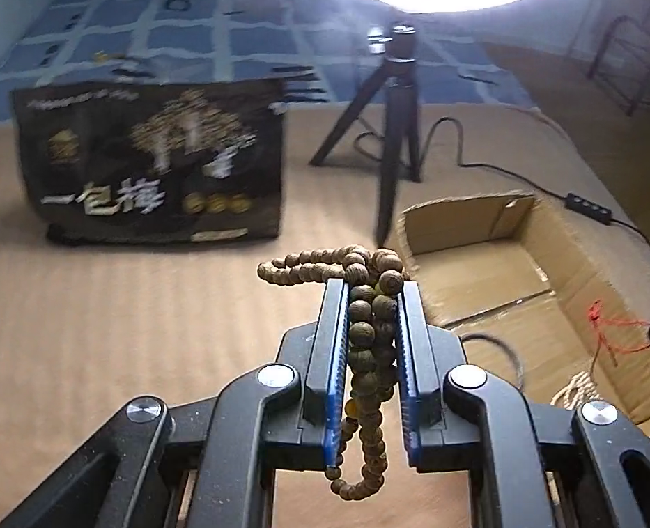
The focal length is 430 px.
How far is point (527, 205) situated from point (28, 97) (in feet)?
1.519

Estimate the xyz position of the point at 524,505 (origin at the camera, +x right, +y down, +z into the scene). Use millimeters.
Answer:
(26, 35, 48)

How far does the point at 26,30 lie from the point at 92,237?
2.240ft

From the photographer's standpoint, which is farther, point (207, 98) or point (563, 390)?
point (563, 390)

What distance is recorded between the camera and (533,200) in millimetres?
390

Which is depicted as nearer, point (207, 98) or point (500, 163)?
point (207, 98)

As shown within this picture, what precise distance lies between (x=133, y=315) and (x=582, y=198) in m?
0.548

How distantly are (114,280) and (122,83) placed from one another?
0.164 m

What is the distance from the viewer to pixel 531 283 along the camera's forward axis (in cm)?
39.1

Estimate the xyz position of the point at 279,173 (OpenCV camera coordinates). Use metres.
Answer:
(-0.038, -0.073, 0.345)

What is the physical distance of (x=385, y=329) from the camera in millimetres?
116

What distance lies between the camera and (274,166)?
34.1 centimetres

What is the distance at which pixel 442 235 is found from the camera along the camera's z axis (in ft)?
1.277

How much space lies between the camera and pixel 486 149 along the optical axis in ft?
1.752

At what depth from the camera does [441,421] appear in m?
0.073

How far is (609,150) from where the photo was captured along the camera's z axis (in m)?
1.242

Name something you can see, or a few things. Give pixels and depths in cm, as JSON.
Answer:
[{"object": "box", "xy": [549, 275], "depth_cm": 39.0}]

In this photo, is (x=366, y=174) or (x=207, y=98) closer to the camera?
(x=207, y=98)
